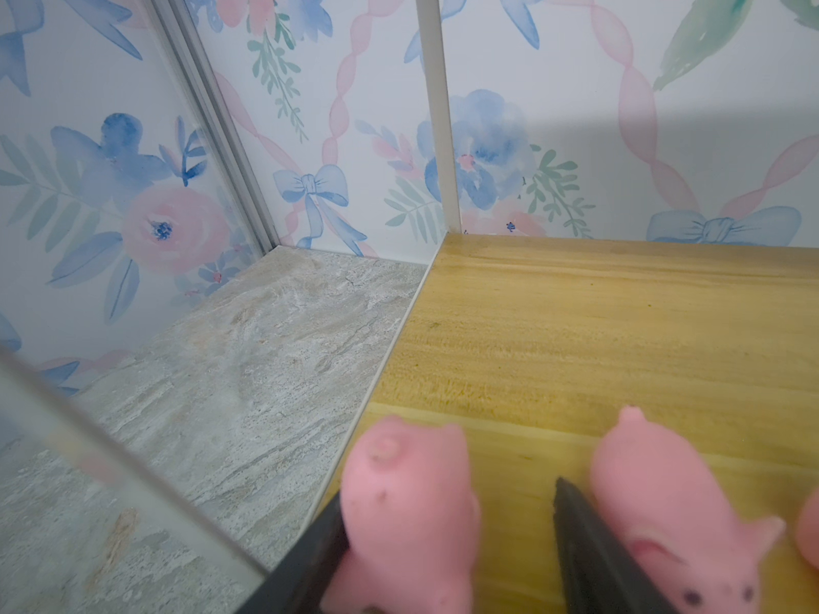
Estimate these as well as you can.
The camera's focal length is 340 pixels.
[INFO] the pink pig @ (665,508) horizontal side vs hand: right
